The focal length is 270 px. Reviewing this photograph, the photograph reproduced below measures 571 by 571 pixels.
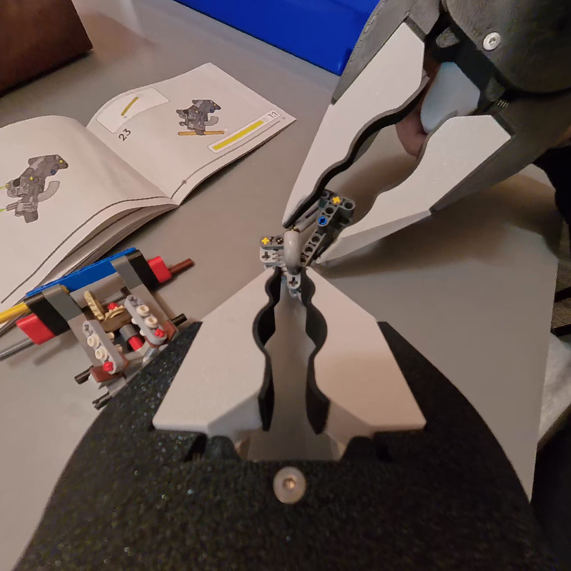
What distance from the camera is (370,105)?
0.131 m

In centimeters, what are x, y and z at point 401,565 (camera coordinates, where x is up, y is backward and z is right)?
(-4.3, -3.8, 1.8)

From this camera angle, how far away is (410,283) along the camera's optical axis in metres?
0.188

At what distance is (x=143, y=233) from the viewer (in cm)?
18.6

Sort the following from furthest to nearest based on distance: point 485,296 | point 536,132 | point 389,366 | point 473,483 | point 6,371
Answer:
point 485,296 > point 6,371 > point 536,132 > point 389,366 > point 473,483

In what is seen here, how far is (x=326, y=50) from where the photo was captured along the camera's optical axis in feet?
0.877

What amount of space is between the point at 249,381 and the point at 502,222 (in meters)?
0.250

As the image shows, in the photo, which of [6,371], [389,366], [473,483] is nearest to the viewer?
[473,483]

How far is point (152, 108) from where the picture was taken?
224mm

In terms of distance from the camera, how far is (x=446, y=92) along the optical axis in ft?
0.460

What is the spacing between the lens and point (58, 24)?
228 millimetres

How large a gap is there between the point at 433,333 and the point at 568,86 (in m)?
0.128

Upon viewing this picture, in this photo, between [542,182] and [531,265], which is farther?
[542,182]

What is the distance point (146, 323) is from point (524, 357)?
231 mm

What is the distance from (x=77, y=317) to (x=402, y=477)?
0.533ft

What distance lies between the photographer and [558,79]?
105mm

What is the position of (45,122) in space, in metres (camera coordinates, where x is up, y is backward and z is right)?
(0.108, -0.192, -0.161)

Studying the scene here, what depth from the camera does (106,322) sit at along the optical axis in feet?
0.476

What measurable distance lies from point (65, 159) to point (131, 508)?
20.9 centimetres

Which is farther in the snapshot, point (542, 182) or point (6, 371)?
point (542, 182)

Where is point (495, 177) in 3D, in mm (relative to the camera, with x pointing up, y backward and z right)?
(47, -120, 93)

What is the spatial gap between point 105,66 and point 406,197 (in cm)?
28.8

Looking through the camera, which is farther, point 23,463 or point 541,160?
point 541,160
